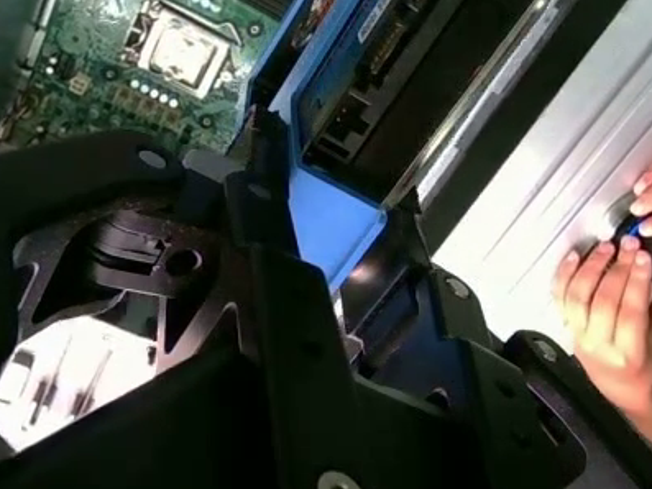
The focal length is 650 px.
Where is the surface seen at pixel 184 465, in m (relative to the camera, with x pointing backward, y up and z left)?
(-0.069, -0.023, 0.015)

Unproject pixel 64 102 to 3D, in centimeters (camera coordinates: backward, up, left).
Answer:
(-44.7, 10.1, 18.6)

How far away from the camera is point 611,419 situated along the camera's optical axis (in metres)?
0.112

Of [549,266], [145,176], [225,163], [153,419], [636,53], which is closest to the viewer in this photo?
[153,419]

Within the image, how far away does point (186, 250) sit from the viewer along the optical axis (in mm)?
108

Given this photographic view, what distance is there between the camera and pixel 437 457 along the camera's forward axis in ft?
0.280

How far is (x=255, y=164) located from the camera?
0.410 feet

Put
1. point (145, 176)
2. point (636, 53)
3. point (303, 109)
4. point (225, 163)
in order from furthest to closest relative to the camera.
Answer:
point (636, 53) → point (303, 109) → point (225, 163) → point (145, 176)

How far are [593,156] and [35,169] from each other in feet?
1.632

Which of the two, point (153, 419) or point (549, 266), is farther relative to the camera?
point (549, 266)

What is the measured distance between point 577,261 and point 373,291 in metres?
0.456

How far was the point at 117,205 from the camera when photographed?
0.314ft

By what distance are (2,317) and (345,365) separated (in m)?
0.041

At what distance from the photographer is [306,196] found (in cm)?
14.1

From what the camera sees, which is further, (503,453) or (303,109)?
(303,109)

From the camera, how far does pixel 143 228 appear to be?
0.334ft

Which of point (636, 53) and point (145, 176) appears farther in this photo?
point (636, 53)

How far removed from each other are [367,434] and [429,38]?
87 mm

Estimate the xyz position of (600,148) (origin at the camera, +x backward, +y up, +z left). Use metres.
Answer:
(-0.513, 0.075, -0.211)

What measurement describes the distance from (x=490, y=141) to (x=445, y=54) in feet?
0.613

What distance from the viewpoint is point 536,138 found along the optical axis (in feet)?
1.657

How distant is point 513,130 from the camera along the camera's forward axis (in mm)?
311

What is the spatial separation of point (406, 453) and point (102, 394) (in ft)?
1.869
